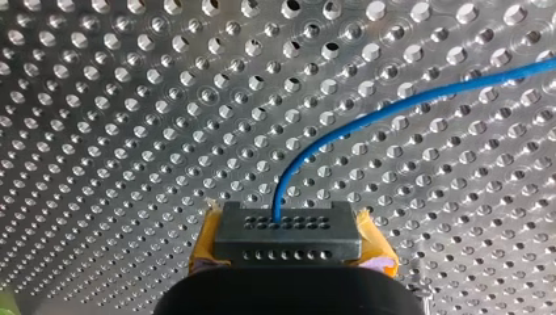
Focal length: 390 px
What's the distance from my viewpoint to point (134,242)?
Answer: Approximately 34.0 cm
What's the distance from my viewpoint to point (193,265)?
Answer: Approximately 11.3 cm
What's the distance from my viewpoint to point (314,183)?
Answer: Approximately 26.0 cm
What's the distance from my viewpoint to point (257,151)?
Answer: Approximately 25.0 cm
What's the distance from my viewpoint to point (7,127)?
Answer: Approximately 27.6 cm
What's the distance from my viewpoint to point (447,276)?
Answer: Approximately 29.4 cm
